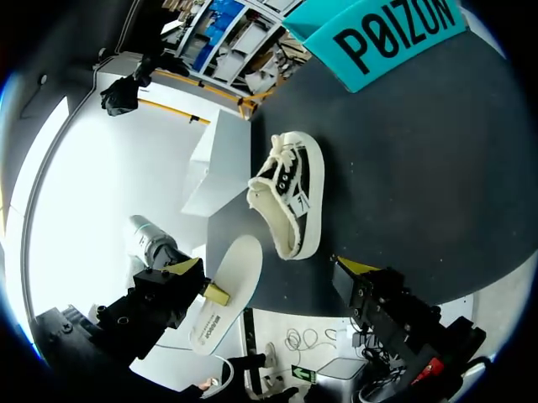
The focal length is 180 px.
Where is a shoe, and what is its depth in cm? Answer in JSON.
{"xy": [284, 192], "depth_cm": 28.1}
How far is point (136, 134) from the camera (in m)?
1.376
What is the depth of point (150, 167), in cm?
141.2
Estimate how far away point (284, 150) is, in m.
0.326
